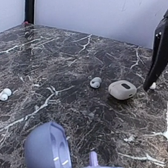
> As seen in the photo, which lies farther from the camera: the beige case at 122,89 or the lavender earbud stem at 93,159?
the beige case
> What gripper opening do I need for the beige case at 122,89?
0.056 m
